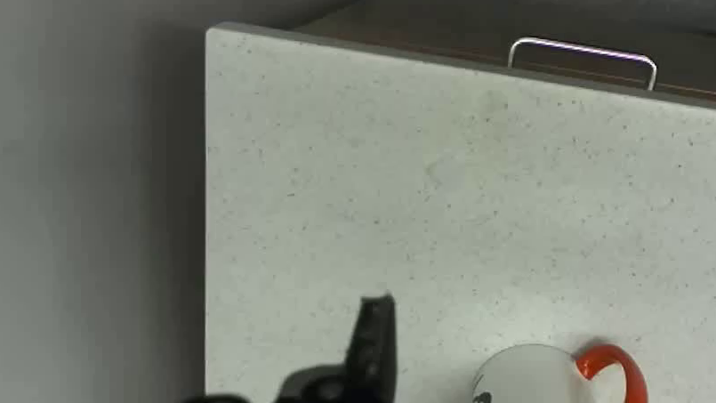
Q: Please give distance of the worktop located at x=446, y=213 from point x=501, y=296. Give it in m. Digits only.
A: 0.067
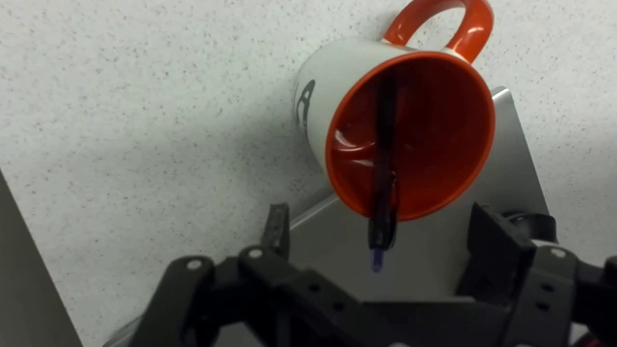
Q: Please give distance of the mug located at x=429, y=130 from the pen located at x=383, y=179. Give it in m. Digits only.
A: 0.046
